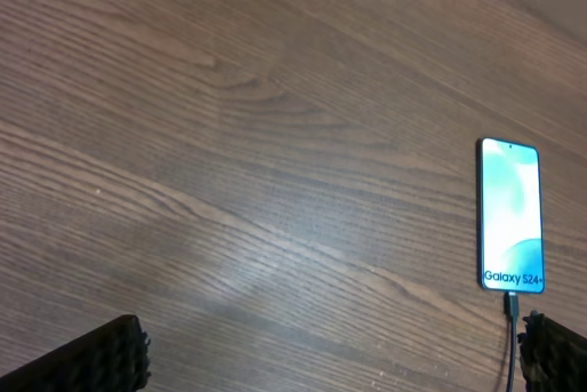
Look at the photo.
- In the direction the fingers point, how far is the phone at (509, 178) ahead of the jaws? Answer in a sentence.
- Counting only the direction the gripper points, the phone at (509, 178) is ahead of the jaw tips by 291 mm.
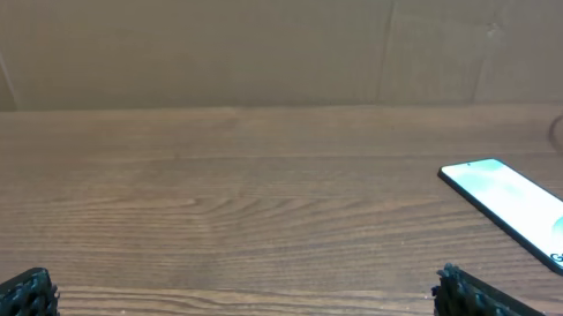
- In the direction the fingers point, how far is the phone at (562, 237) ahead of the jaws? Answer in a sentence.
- Counting only the direction the gripper points, the phone at (562, 237) is ahead of the jaw tips by 188 mm.
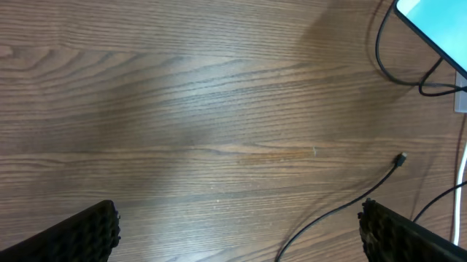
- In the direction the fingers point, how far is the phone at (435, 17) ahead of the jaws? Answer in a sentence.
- Counting only the direction the gripper points, the phone at (435, 17) is ahead of the jaw tips by 157 mm.
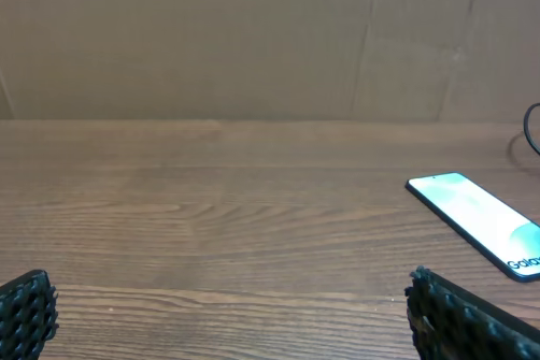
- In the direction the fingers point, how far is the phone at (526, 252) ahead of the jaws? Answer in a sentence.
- Counting only the direction the gripper points, the phone at (526, 252) is ahead of the jaw tips by 181 mm.
